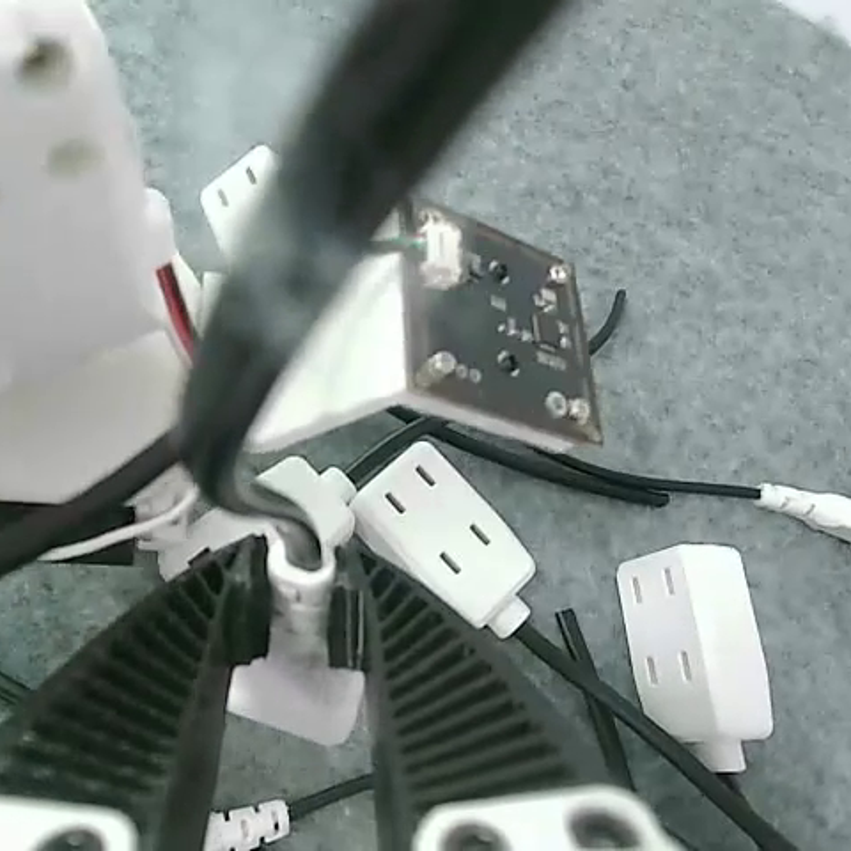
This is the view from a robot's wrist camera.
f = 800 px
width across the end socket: 0.034 m.
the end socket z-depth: 0.210 m.
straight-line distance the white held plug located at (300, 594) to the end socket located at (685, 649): 0.134 m.
